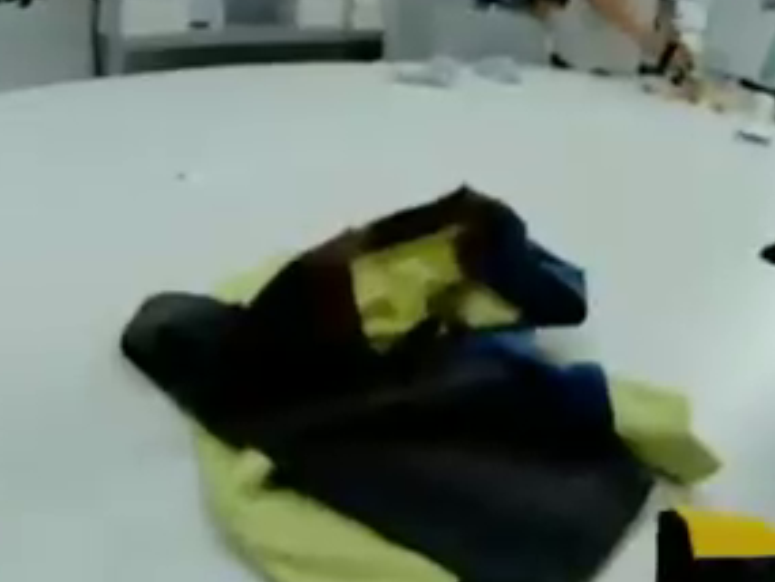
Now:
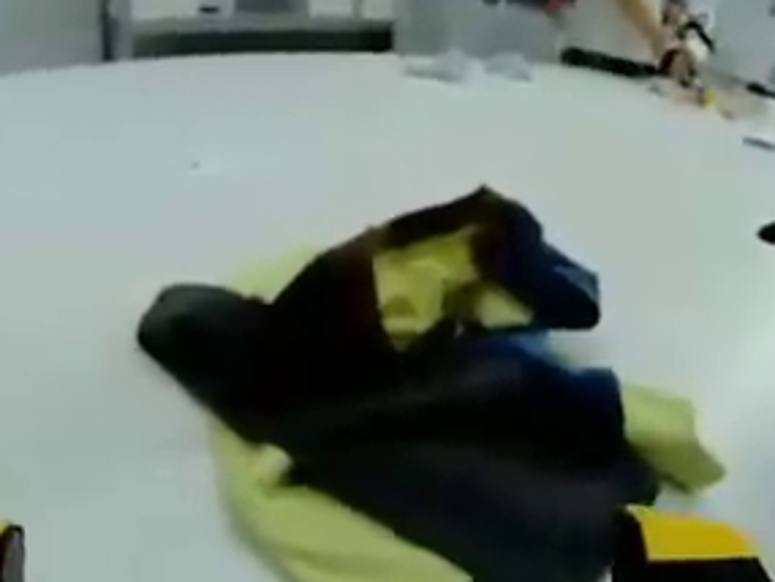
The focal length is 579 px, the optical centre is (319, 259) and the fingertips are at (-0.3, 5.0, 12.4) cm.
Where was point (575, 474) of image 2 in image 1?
[563, 471]
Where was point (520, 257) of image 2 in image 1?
[505, 255]
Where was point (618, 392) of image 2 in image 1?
[607, 388]
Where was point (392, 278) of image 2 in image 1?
[373, 281]
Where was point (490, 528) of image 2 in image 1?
[477, 528]
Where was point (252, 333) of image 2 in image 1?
[228, 338]
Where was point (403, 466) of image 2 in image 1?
[386, 467]
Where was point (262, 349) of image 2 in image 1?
[236, 353]
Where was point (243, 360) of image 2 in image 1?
[218, 364]
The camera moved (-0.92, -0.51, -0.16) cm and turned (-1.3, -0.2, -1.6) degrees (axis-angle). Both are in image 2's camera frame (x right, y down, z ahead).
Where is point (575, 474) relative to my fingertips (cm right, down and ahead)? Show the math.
In image 1: (563, 471)
Lens distortion: too large to triangulate
Estimated depth ≈ 22.4 cm
Right of the camera ≈ 11.2 cm
Down from the camera ≈ 9.4 cm
From the fingertips = (right, down, depth) - fingertips = (11.2, 9.4, 22.4) - (-0.3, 5.0, 12.4) = (11.5, 4.4, 10.0) cm
Is that point where the fingertips would close? no
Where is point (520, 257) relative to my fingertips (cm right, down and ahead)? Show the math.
In image 1: (505, 255)
Lens distortion: too large to triangulate
Estimated depth ≈ 30.9 cm
Right of the camera ≈ 11.2 cm
Down from the camera ≈ -0.2 cm
From the fingertips = (right, down, depth) - fingertips = (11.2, -0.2, 30.9) - (-0.3, 5.0, 12.4) = (11.5, -5.2, 18.5) cm
Is that point where the fingertips would close? no
